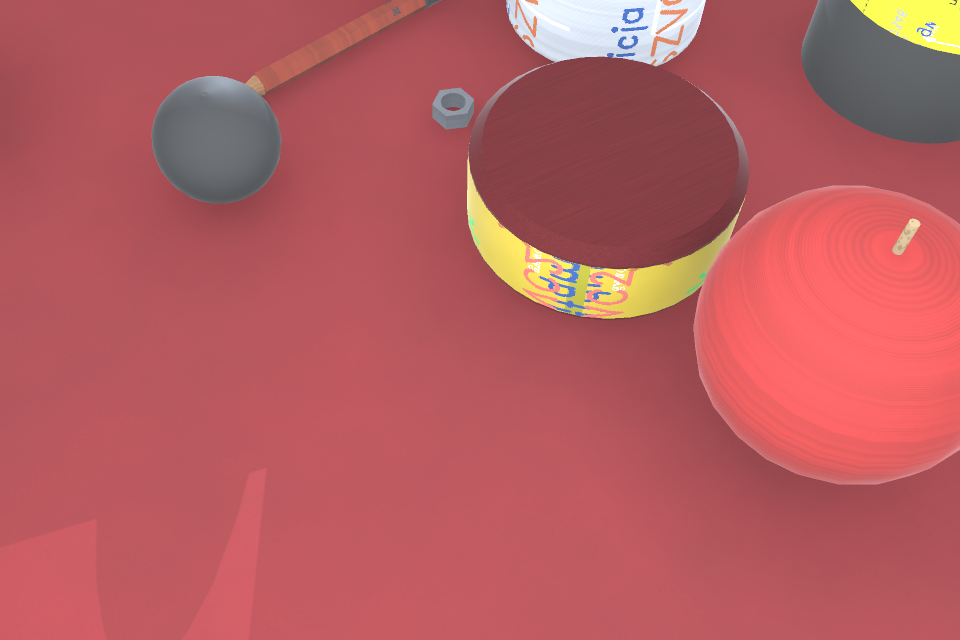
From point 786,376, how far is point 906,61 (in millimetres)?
150

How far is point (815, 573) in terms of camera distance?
10.26 inches

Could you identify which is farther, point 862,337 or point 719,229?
point 719,229

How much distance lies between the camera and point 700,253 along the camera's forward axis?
0.930 feet

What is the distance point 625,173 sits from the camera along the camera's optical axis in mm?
290

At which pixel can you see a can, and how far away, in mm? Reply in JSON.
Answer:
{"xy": [603, 186], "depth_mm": 287}

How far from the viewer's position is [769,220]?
0.248 meters

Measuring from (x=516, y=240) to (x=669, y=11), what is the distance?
114mm

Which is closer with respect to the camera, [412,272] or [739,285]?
[739,285]

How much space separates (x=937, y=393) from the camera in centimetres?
22.3

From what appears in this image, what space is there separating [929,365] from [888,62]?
14.6cm

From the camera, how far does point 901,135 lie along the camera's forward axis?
1.135 feet

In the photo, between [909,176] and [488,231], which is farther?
[909,176]

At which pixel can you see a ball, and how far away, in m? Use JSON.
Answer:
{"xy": [216, 139], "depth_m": 0.295}

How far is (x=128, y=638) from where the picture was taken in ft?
0.812

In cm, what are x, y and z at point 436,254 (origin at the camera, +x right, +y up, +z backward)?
(-1.4, 2.1, -31.6)

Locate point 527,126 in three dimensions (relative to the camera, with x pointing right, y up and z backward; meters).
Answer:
(0.014, 0.059, -0.299)

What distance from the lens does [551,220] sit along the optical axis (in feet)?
0.917

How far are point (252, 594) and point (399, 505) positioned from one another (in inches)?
1.74
